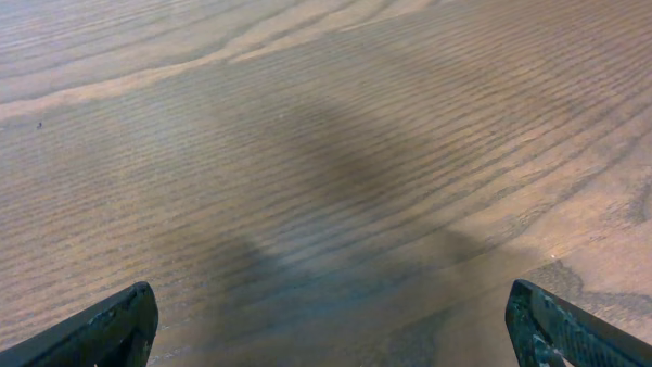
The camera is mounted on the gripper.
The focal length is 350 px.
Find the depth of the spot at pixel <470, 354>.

13.4 cm

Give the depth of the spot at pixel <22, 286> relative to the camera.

15.6 cm

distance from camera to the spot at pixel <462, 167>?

17.7 cm

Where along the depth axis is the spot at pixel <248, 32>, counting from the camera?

24.1 cm

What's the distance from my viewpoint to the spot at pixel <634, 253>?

15.1 cm

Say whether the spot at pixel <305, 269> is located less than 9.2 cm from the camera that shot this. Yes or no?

no

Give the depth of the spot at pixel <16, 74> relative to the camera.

23.1 cm

